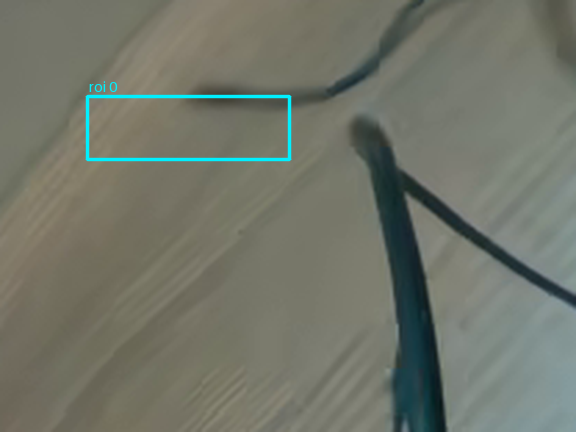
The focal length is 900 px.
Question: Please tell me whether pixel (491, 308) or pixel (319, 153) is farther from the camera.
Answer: pixel (319, 153)

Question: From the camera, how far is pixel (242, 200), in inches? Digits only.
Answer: 19.5

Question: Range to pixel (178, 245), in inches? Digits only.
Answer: 20.3

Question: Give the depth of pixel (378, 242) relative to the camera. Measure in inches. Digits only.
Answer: 17.2

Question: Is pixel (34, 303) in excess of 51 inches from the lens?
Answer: no

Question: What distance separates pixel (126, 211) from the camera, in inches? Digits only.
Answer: 21.6

